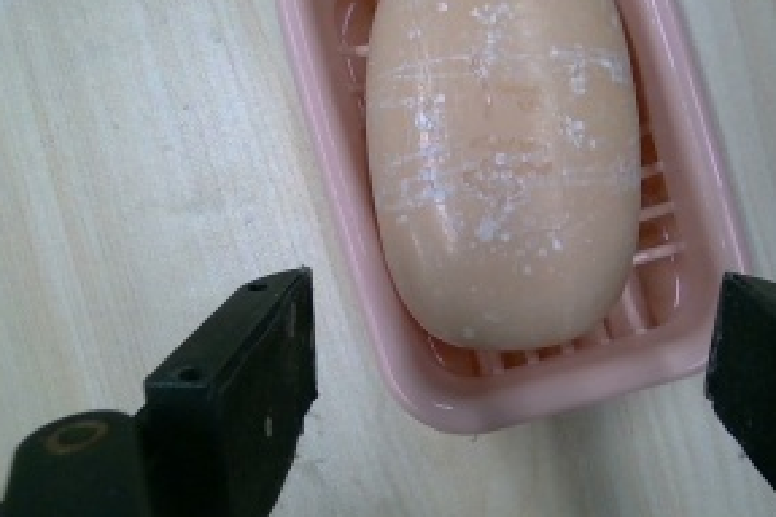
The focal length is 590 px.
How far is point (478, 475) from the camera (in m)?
0.162
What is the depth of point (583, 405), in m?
0.129
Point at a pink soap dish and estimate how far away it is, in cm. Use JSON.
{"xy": [472, 391], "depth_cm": 13.1}
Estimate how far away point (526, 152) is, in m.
0.115
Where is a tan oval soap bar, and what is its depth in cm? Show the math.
Pixel: (505, 165)
Edges: (370, 144), (637, 144)
Apparent span = 637 - 370 = 267 px
Real span ≈ 5.5 cm
Distance = focal length · real span / apparent span = 590 · 5.5 / 267 = 12.2 cm
